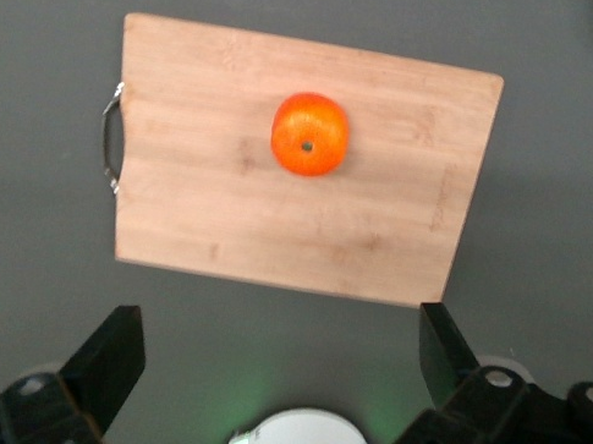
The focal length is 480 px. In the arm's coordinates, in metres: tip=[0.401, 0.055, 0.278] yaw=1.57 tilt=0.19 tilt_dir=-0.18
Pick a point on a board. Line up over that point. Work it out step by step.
Board: pixel (207, 204)
Spot straight below the gripper: (309, 158)
Gap right in the picture ≈ -0.101 m
Gap up in the picture ≈ -0.063 m
Picture right, in the arm's axes = (cos(yaw), sin(yaw)) = (cos(1.57), sin(1.57)) = (0.001, 1.000)
Picture up, in the arm's axes = (-sin(yaw), cos(yaw)) = (-1.000, 0.001)
Move = gap right × picture right + gap up × picture up = -0.101 × (0.001, 1.000) + (-0.063) × (-1.000, 0.001) = (0.063, -0.101) m
New position = tip + move = (0.401, 0.055) + (0.063, -0.101) = (0.464, -0.046) m
Length of the move = √(0.063² + (-0.101)²) = 0.119 m
Lined up already (within 0.02 m)? 0.119 ≥ 0.02, so no
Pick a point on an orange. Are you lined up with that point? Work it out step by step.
Orange: pixel (311, 131)
Spot straight below the gripper: (309, 158)
Gap right in the picture ≈ 0.002 m
Gap up in the picture ≈ 0.021 m
Picture right, in the arm's axes = (cos(yaw), sin(yaw)) = (cos(1.57), sin(1.57)) = (0.001, 1.000)
Picture up, in the arm's axes = (-sin(yaw), cos(yaw)) = (-1.000, 0.001)
Move = gap right × picture right + gap up × picture up = 0.002 × (0.001, 1.000) + 0.021 × (-1.000, 0.001) = (-0.021, 0.002) m
New position = tip + move = (0.401, 0.055) + (-0.021, 0.002) = (0.380, 0.057) m
Length of the move = √((-0.021)² + 0.002²) = 0.021 m
Lined up (within 0.02 m)? 0.021 ≥ 0.02, so no
